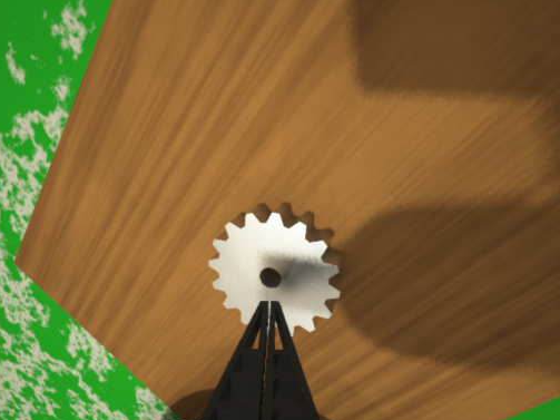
<question>How far away from the viewer does the spot at pixel <137, 48> sit? Answer in a sentence.</question>
<answer>The spot at pixel <137, 48> appears at a camera distance of 12.3 centimeters.</answer>
<question>How far does the spot at pixel <137, 156> lie from the point of view of this shot? Answer in a sentence.</question>
<answer>From where the picture was taken, the spot at pixel <137, 156> is about 13.9 centimeters away.</answer>
<question>Under 7 centimeters from the camera, the spot at pixel <205, 118>? Answer yes or no.</question>
<answer>No.</answer>
<question>How distant is the spot at pixel <274, 17> from the gear at pixel <280, 254>? Answer in a sentence.</question>
<answer>The direct distance between the gear at pixel <280, 254> and the spot at pixel <274, 17> works out to 8.4 centimeters.</answer>
